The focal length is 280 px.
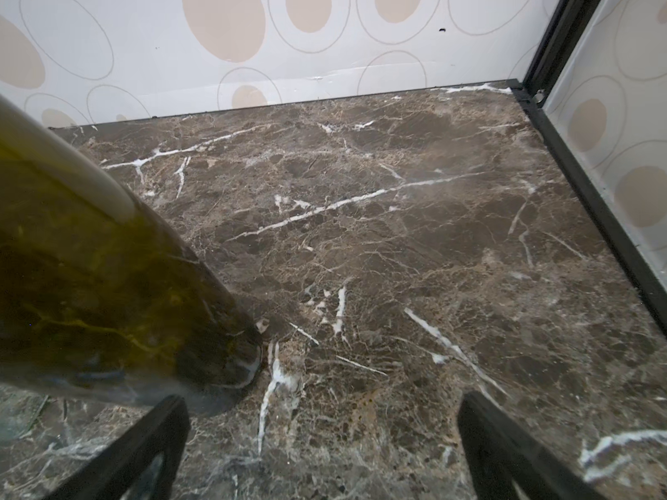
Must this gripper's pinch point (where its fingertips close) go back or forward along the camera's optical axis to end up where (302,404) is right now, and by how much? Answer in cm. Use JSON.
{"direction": "forward", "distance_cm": 10.8}

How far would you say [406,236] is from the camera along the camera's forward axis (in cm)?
27.0

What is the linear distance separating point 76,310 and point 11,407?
0.806 feet

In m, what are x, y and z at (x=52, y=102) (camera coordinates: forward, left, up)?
(0.435, 0.457, 0.224)

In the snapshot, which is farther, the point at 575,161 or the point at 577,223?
the point at 575,161

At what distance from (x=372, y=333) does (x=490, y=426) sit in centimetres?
14.6

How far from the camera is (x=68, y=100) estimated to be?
433 mm

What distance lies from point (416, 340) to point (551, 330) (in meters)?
0.100

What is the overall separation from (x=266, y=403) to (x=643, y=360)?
266 mm

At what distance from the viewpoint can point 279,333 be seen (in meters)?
0.231

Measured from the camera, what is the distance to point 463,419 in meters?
0.096

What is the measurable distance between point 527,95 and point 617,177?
152 millimetres

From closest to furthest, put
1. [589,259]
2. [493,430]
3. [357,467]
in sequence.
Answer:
[493,430], [357,467], [589,259]

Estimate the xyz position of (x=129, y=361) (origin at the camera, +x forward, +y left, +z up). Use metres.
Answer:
(0.107, 0.080, -0.041)

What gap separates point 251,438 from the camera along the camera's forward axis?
0.636 ft

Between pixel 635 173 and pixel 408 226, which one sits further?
pixel 635 173

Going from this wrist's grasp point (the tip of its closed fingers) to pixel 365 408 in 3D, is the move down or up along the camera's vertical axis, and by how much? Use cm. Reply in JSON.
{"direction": "down", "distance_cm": 5.4}

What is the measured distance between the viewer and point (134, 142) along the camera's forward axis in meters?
0.389

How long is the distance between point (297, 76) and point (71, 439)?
1.487 ft

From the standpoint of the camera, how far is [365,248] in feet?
0.875

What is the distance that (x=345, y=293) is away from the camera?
0.805ft

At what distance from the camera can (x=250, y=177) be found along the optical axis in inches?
13.02

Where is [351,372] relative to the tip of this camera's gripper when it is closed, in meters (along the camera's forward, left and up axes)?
(0.116, -0.016, -0.036)

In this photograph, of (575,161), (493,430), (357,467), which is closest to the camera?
(493,430)

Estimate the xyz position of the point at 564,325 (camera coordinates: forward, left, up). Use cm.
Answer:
(21.8, -17.4, -5.3)

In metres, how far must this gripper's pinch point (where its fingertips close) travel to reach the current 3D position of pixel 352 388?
0.120
